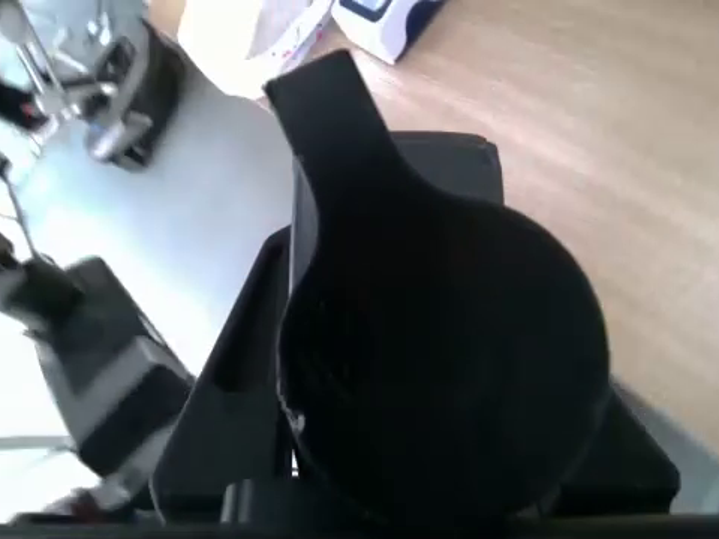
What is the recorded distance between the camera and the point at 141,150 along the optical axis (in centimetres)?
216.2

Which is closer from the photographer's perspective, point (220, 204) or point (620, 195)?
point (620, 195)

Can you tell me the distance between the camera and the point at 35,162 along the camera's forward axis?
294.2cm

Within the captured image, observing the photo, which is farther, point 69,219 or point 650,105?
point 69,219

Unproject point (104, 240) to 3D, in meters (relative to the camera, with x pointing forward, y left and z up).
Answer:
(2.225, 1.190, 0.137)

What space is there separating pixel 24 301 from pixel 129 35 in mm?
2097

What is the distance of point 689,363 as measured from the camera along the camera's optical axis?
36.1 centimetres

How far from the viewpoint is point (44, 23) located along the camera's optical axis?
2.602m

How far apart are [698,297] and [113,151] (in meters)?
2.174

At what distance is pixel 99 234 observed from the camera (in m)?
2.255

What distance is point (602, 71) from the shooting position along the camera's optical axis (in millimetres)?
451

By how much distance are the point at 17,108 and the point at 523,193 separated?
329.1 centimetres

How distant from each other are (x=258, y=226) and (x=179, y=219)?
46.1 cm

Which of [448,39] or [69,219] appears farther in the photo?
[69,219]

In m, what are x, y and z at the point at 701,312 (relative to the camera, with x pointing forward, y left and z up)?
(0.365, -0.247, -0.031)

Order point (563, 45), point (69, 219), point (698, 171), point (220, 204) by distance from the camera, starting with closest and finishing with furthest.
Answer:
point (698, 171) → point (563, 45) → point (220, 204) → point (69, 219)

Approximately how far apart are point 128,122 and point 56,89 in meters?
0.298

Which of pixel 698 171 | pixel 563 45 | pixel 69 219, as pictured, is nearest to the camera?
pixel 698 171

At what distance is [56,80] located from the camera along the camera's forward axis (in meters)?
1.909

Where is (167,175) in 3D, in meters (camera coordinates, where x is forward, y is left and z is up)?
(2.095, 0.838, 0.410)

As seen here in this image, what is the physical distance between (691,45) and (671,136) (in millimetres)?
82

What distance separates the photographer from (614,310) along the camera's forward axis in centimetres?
39.5

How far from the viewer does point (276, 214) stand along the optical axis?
167.8cm
